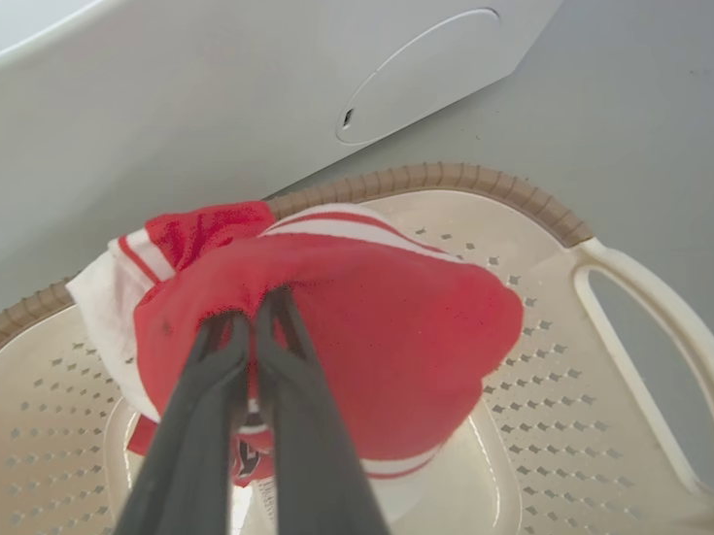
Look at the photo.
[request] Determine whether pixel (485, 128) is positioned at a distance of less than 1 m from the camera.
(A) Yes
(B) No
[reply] A
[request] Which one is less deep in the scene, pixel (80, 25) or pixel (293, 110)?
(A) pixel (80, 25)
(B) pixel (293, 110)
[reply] A
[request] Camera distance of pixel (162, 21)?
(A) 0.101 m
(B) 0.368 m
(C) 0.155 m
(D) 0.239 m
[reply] C
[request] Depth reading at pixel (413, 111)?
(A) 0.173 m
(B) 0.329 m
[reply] B
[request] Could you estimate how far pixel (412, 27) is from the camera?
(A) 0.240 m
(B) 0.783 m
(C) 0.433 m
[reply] A
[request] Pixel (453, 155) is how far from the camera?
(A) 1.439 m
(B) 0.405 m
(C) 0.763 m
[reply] B
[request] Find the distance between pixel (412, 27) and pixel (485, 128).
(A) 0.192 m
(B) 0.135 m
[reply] A
